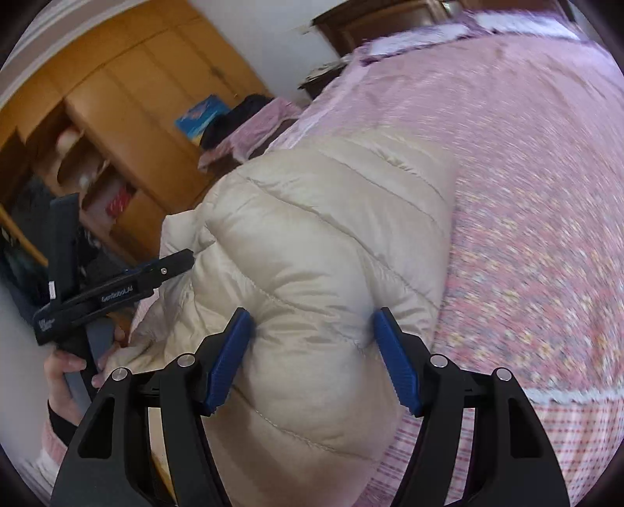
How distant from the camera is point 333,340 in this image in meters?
0.102

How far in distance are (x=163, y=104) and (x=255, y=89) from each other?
0.927 meters

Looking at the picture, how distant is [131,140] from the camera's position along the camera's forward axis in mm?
1198

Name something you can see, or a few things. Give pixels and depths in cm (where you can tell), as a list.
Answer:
- beige puffer jacket (324,250)
- wooden wardrobe (129,113): 112.4 cm

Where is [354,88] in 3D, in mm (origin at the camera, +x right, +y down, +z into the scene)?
(167, -634, 741)

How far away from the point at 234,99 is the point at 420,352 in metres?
2.293

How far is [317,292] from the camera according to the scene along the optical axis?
0.349ft

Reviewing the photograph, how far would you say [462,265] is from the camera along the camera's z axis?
14.9cm

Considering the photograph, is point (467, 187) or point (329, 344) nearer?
point (329, 344)

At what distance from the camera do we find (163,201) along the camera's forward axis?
146.6cm

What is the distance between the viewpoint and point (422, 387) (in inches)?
2.53

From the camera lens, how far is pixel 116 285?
14.4cm

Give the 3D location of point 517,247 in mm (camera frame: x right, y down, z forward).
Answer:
(145, -7, 123)

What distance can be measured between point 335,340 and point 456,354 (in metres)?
0.078

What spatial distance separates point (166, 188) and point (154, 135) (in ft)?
1.398

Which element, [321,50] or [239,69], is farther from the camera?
[239,69]

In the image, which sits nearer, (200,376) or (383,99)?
(200,376)

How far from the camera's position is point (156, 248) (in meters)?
1.524
